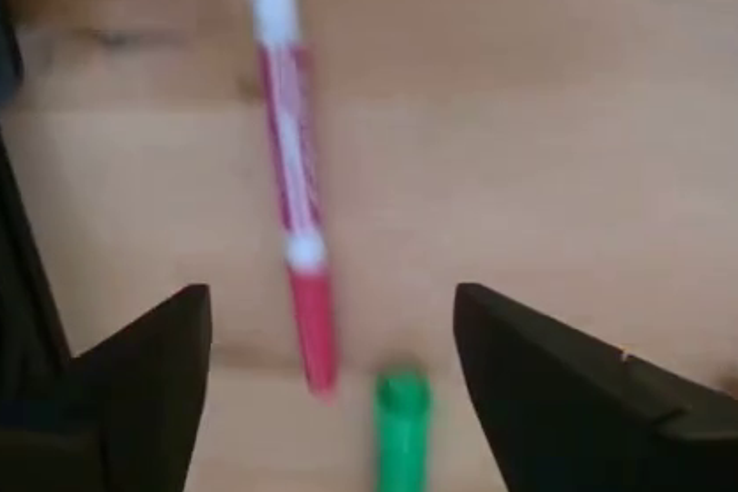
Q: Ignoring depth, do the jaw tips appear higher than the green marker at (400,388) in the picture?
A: Yes.
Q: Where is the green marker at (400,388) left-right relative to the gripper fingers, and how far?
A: The lateral shift required before the jaws line up with the green marker at (400,388) is 27 mm to the right.
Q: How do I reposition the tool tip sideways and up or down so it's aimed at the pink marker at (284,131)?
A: Pointing the fingers straight at the pink marker at (284,131) calls for a shift of 11 mm to the left and 24 mm up.
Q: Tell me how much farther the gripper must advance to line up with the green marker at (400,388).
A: The fingertips would come level with the green marker at (400,388) after a forward move of 58 mm.
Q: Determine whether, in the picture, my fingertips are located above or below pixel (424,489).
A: The fingertips appear above pixel (424,489) in the picture.
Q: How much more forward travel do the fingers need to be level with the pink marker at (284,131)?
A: The axial distance from the jaws to the pink marker at (284,131) is 51 mm.
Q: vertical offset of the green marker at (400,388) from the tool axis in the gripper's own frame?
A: According to the wrist camera, the green marker at (400,388) sits relative to the claw's center line at 60 mm down.
